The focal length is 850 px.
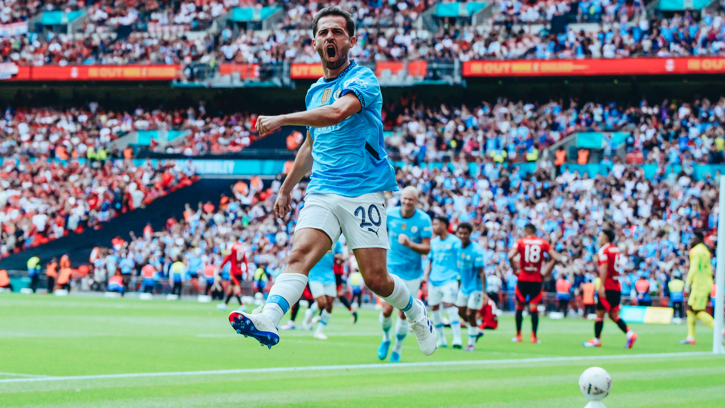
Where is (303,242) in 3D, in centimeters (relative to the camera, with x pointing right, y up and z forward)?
(-42, -27, 597)

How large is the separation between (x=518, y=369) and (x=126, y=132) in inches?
1354

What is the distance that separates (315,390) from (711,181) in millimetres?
24926

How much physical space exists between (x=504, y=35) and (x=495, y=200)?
10.5 m

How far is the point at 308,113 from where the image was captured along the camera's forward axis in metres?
5.58

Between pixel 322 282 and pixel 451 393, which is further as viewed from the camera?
pixel 322 282

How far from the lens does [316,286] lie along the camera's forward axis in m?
15.9

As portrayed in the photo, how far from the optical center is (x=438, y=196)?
31.3 meters

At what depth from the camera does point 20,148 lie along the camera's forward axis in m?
40.3

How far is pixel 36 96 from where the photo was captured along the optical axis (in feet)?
150

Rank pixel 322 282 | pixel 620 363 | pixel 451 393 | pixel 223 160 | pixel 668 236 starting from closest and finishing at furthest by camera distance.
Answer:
pixel 451 393
pixel 620 363
pixel 322 282
pixel 668 236
pixel 223 160

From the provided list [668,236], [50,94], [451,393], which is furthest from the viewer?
[50,94]

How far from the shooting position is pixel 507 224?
29.3 metres

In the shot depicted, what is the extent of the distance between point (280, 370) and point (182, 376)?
1.36m

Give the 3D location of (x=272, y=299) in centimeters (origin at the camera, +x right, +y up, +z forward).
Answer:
(-60, -64, 568)

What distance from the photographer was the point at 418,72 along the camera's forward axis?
37.1 m

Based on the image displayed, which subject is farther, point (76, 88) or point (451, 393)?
point (76, 88)

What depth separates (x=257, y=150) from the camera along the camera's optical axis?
36.3 meters

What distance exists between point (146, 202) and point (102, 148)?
482 centimetres

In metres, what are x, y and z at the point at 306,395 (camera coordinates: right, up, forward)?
(-0.52, -1.77, 7.84)

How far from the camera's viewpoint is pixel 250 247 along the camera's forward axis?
31.1 meters

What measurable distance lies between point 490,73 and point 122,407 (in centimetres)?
3204

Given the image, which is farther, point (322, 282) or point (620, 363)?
point (322, 282)
